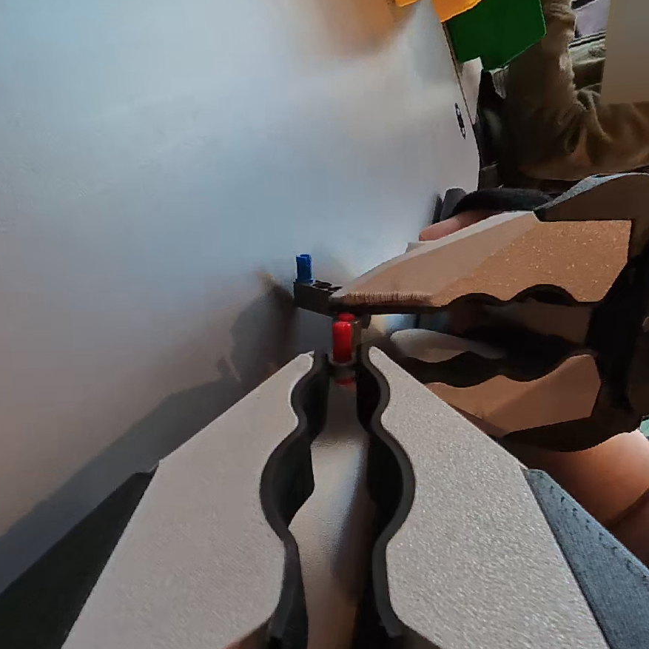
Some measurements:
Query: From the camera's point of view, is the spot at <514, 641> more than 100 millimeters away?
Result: No.
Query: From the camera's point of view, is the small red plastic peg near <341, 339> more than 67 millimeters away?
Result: Yes.
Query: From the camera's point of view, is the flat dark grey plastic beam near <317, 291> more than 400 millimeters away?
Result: No.
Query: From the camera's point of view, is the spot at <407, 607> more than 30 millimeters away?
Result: Yes.
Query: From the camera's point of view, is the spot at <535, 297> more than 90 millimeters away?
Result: Yes.
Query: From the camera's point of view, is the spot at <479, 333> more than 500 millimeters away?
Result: No.
